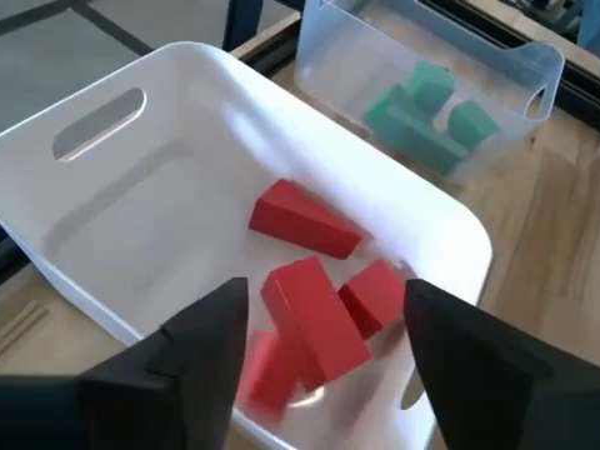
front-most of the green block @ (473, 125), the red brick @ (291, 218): the red brick
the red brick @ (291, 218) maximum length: 64 mm
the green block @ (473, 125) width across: 30 mm
